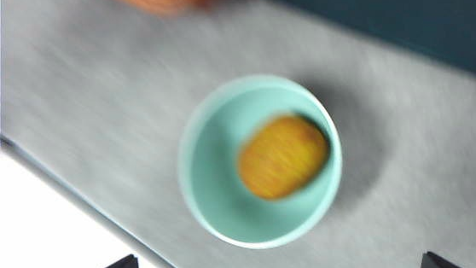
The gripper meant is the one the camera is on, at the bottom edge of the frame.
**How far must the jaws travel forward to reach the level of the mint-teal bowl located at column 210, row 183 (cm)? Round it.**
About 18 cm.

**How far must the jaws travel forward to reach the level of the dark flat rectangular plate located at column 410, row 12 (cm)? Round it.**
About 21 cm.

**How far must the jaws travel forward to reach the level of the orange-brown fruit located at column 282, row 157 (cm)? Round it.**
About 15 cm.

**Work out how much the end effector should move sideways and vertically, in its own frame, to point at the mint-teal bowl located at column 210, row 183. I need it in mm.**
Left by 56 mm / down by 46 mm.

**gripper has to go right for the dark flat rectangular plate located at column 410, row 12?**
Yes.

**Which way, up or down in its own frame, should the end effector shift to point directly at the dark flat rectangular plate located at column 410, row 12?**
Up.

